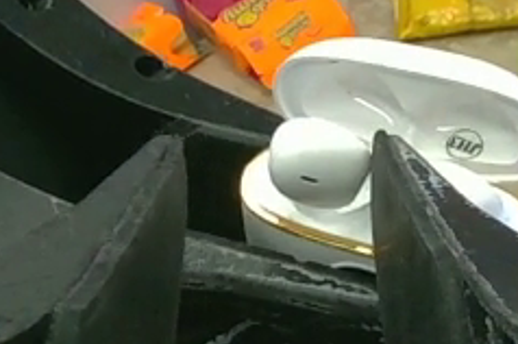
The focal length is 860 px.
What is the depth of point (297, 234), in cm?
15.1
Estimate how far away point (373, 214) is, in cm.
13.8
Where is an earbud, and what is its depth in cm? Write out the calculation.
Pixel: (318, 157)
Endpoints: (304, 204), (330, 123)
Apparent size = sqrt((330 - 304)**2 + (204 - 123)**2) = 85 px
Real size ~ 1.5 cm
Distance = focal length * real size / apparent size = 860 * 1.5 / 85 = 15.2 cm
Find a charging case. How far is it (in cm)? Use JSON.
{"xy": [464, 112], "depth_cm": 14.9}
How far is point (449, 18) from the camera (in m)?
0.735
